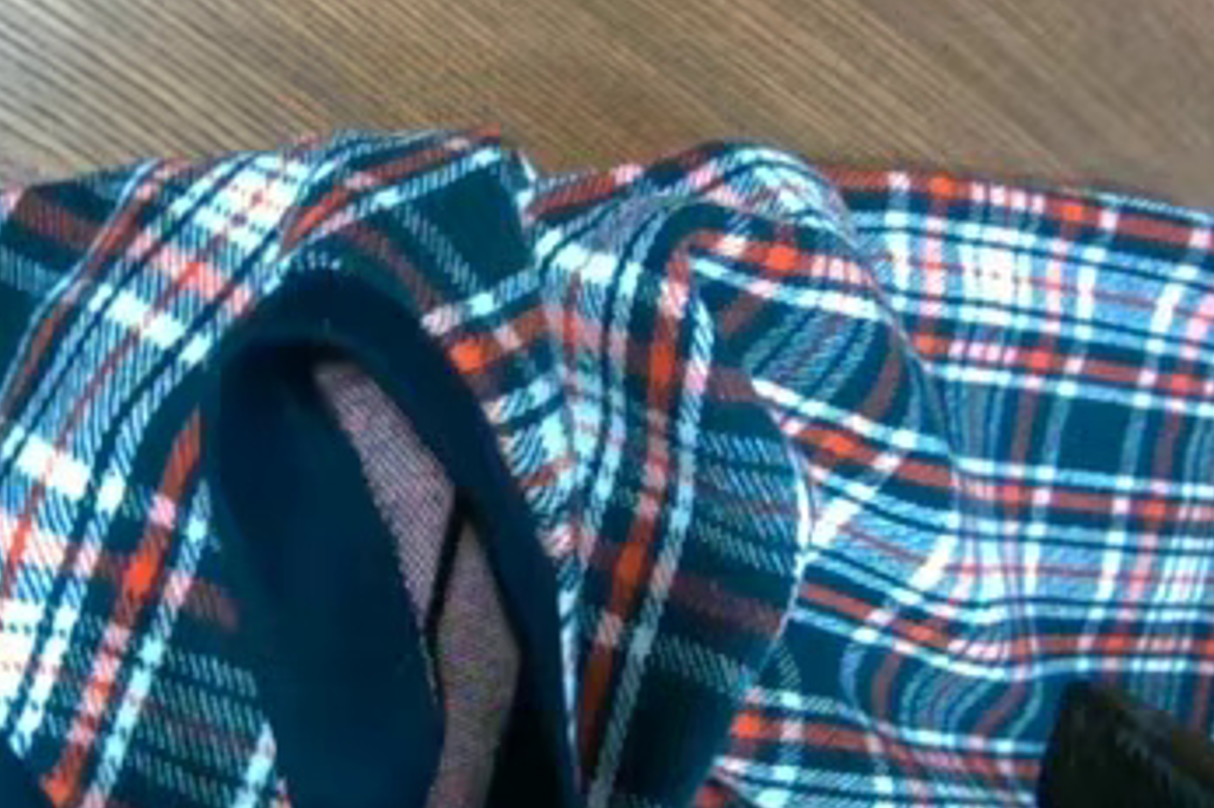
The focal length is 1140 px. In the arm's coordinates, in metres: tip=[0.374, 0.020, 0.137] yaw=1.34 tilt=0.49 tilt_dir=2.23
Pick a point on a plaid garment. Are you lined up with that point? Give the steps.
Plaid garment: at (1212, 543)
Spot straight below the gripper: (330, 523)
Offset right in the image ≈ 0.264 m
Offset up in the image ≈ -0.042 m
Image right, in the arm's axes = (cos(yaw), sin(yaw)) = (cos(1.34), sin(1.34)) = (0.229, 0.973)
Image up, in the arm's axes = (-sin(yaw), cos(yaw)) = (-0.973, 0.229)
Move = offset right × image right + offset up × image up = 0.264 × (0.229, 0.973) + (-0.042) × (-0.973, 0.229) = (0.101, 0.247) m
New position = tip + move = (0.374, 0.020) + (0.101, 0.247) = (0.475, 0.267) m
Length of the move = √(0.101² + 0.247²) = 0.267 m
Lined up (within 0.02 m)? 0.267 ≥ 0.02, so no
